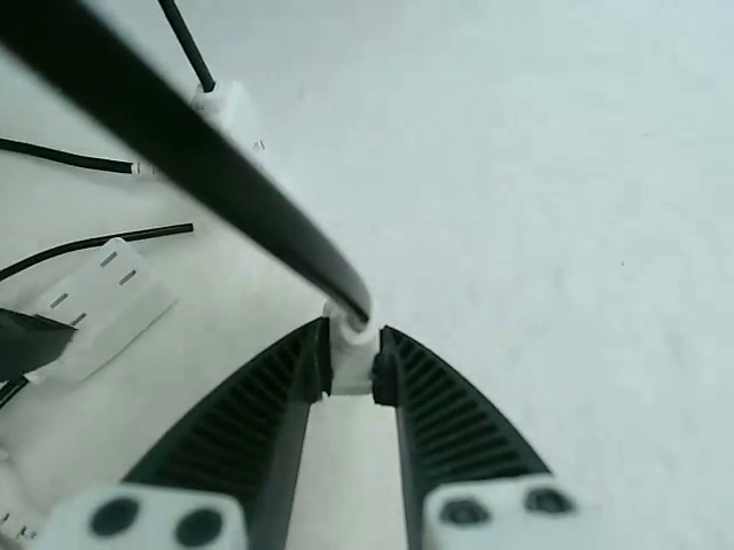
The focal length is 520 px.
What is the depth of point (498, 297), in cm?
19.8
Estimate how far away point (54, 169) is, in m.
0.253
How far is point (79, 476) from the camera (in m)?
0.180
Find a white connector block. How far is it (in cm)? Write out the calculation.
Pixel: (116, 297)
Edge pixels: (57, 283), (116, 355)
Size in pixels = √((116 - 57)² + (355 - 283)²) = 93 px
Physical size ≈ 3.4 cm
Distance from the camera = focal length · physical size / size in pixels = 520 · 3.4 / 93 = 19.0 cm
